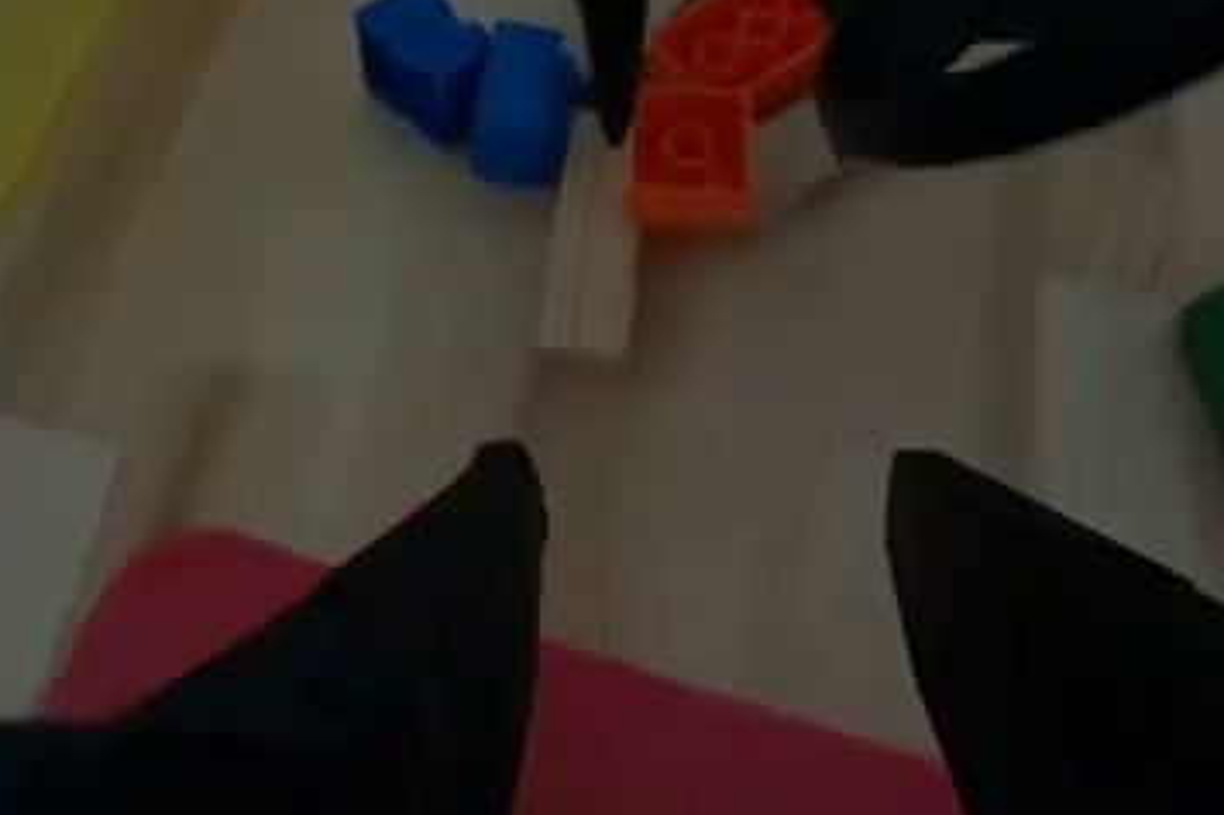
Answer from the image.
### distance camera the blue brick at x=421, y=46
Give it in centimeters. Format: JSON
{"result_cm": 29.7}

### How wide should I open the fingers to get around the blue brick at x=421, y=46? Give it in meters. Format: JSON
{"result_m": 0.039}

